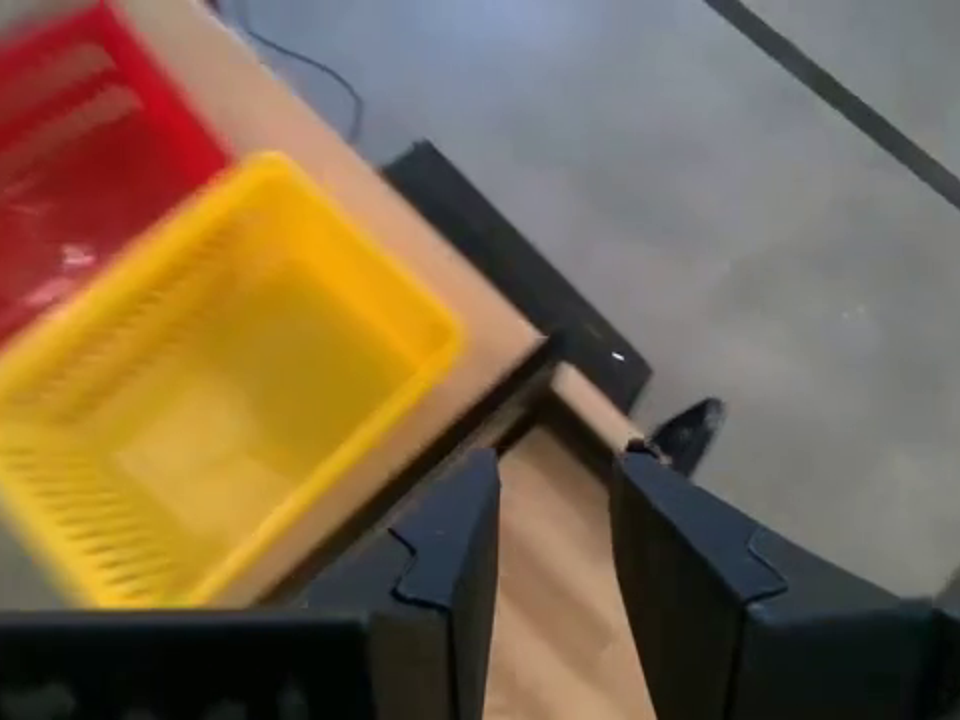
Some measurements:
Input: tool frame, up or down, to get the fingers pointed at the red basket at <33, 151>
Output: up
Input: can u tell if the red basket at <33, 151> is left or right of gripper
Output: left
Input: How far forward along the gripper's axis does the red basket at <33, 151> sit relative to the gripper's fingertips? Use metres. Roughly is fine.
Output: 0.25 metres
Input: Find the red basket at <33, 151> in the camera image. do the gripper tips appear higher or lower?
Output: lower
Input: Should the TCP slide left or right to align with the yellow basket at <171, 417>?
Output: left
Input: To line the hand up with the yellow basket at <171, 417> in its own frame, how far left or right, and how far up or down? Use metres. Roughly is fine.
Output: left by 0.15 metres; down by 0.07 metres
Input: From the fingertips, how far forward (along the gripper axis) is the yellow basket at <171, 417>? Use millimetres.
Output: 159 millimetres
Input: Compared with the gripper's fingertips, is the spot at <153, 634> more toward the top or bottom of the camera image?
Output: bottom
